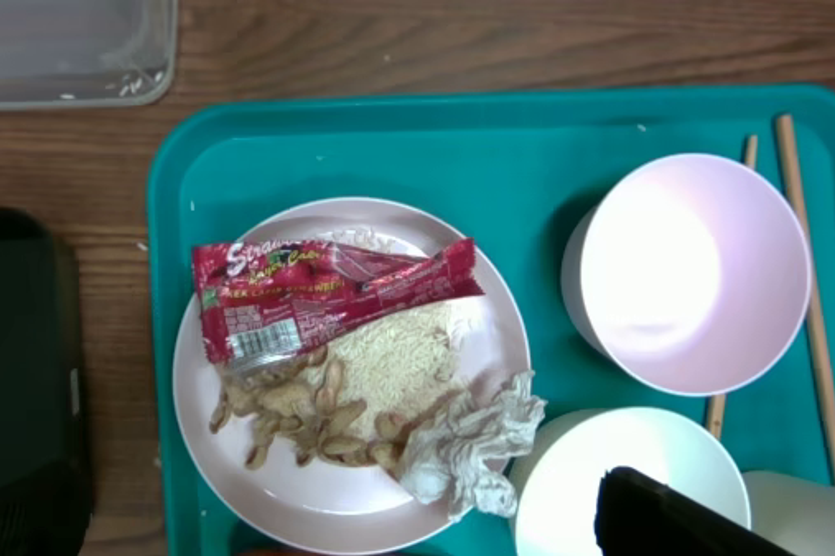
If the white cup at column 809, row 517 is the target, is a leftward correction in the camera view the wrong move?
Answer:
yes
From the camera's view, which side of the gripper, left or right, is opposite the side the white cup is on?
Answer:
left
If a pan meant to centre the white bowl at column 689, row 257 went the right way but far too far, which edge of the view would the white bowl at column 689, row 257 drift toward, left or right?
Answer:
left
